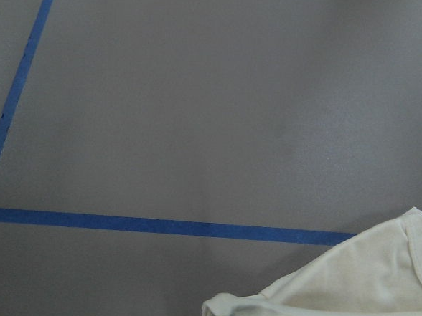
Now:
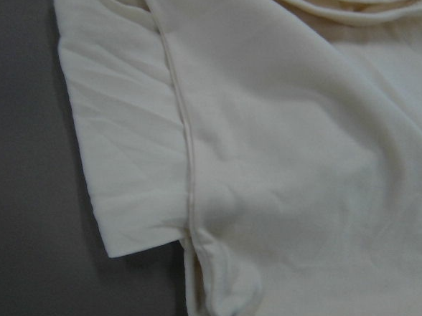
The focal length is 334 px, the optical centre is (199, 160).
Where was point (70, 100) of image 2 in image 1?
out of view
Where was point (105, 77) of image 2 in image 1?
out of view
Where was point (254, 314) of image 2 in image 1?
out of view
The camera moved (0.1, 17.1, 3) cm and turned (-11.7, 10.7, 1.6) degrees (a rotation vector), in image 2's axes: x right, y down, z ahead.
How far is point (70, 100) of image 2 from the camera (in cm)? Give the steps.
In image 1: out of view, so can't triangulate
Depth ~ 17.1 cm
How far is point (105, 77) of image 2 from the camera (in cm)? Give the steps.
In image 1: out of view, so can't triangulate
Depth ~ 17.8 cm
